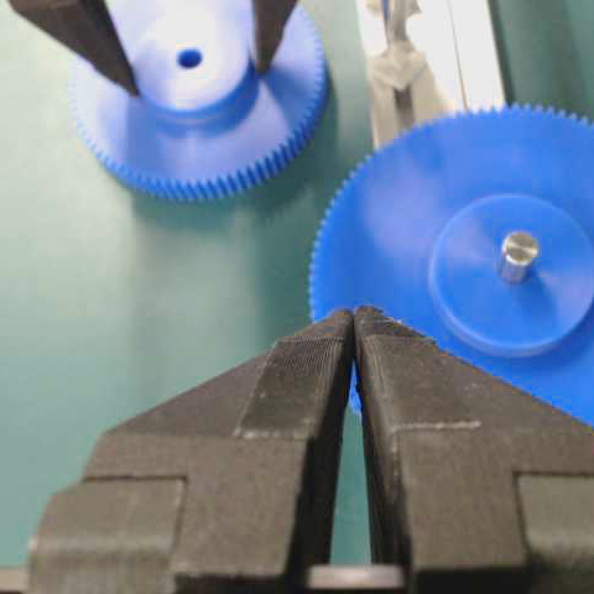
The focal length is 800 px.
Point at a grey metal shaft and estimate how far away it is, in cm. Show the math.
Location: (520, 246)
Opposite edges: (502, 248), (530, 264)
Apparent size = sqrt((530 - 502)**2 + (264 - 248)**2) = 32 px
Real size ~ 1.1 cm
Depth = focal length * real size / apparent size = 800 * 1.1 / 32 = 27.5 cm
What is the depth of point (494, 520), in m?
0.07
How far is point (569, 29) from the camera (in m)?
0.39
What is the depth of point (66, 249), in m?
0.37
